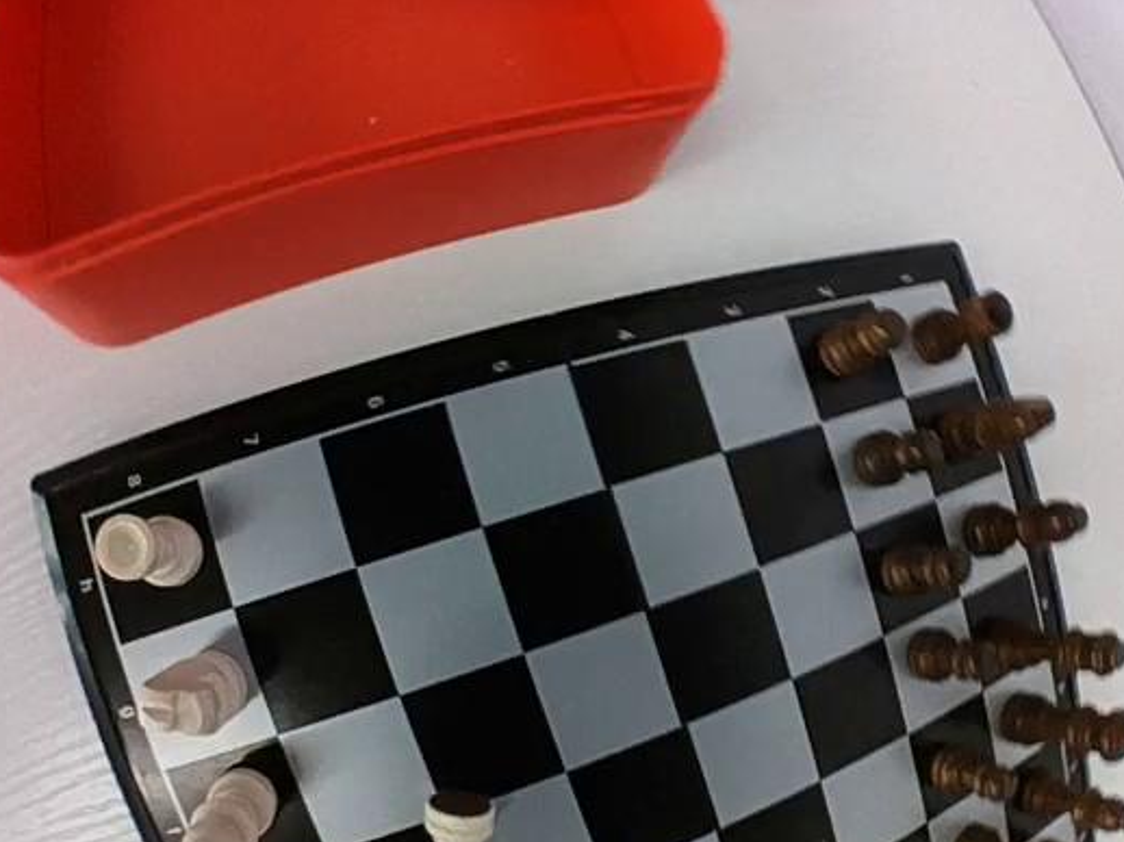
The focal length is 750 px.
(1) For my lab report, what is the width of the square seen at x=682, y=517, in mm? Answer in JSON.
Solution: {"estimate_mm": 31}
